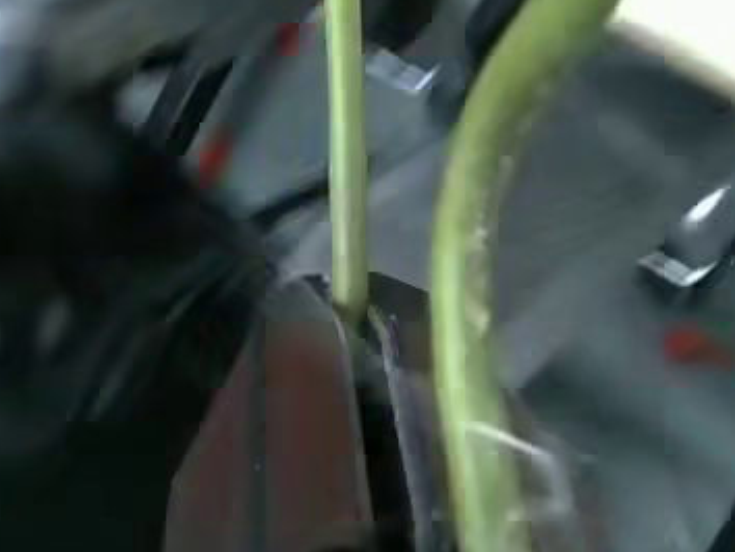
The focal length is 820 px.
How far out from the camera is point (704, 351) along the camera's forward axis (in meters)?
0.897

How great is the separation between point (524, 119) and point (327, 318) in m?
0.028

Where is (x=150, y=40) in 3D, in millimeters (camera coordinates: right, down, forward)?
(-105, -115, 383)

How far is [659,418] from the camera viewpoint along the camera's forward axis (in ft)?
3.025

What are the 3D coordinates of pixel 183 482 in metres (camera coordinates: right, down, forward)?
(-0.014, 0.016, 0.064)

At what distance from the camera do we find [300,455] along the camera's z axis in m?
0.062

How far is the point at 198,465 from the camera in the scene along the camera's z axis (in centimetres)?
6.4

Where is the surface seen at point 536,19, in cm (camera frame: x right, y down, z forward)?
(1.2, -1.8, 5.7)

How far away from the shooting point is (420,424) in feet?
0.216

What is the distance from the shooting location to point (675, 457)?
92.2cm

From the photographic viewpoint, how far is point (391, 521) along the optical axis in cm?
6.3

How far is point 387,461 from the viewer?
6.5cm

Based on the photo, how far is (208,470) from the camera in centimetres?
6.3

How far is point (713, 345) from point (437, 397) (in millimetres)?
901
